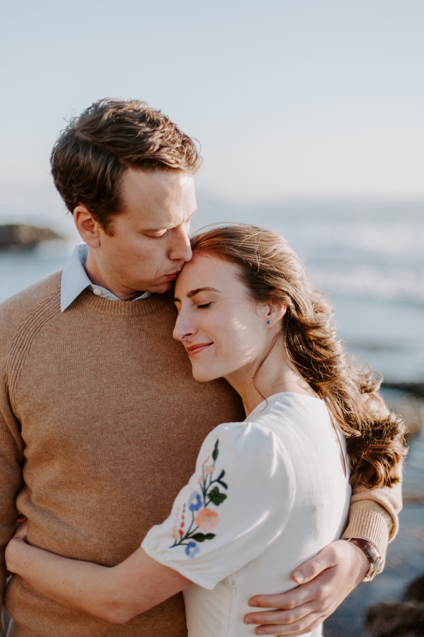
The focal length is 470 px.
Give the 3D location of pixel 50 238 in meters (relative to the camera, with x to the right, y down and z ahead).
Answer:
(-6.88, -3.39, 19.86)

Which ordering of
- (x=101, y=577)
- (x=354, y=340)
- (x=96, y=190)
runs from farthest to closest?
(x=354, y=340), (x=96, y=190), (x=101, y=577)

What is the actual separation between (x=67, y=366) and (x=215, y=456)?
903 mm

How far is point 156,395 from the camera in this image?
80.4 inches

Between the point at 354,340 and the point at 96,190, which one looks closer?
the point at 96,190

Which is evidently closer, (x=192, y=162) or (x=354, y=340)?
(x=192, y=162)

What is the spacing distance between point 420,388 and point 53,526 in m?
6.34

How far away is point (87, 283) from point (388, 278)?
45.4 feet

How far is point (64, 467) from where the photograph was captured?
1941mm

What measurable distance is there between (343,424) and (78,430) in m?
1.11

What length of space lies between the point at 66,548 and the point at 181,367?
883 millimetres

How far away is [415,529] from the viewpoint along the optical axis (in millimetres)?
3902

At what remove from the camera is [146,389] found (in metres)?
2.04

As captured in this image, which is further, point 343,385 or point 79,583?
point 343,385

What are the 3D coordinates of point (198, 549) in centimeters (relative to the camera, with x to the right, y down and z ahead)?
(-4, 67, 135)

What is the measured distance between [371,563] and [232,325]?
111cm

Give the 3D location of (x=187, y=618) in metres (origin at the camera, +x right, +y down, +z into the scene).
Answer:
(-0.10, 1.20, 1.87)

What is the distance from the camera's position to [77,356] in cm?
201

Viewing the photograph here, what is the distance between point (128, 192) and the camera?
191cm

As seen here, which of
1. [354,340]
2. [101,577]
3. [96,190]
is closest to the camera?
[101,577]

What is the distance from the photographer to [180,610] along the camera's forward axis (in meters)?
1.92

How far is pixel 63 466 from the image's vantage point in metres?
1.94

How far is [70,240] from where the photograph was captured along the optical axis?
20562 mm
